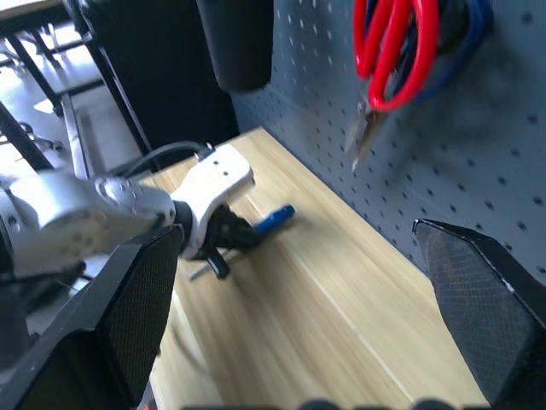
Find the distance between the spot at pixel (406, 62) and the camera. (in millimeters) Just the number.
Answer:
213
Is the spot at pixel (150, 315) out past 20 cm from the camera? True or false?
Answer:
false
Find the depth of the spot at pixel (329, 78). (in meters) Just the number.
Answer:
0.350
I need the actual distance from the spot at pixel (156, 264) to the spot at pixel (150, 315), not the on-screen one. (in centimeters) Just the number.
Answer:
1.3
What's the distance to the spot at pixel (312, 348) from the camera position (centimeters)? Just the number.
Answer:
32.1
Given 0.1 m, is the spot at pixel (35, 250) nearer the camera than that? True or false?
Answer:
false
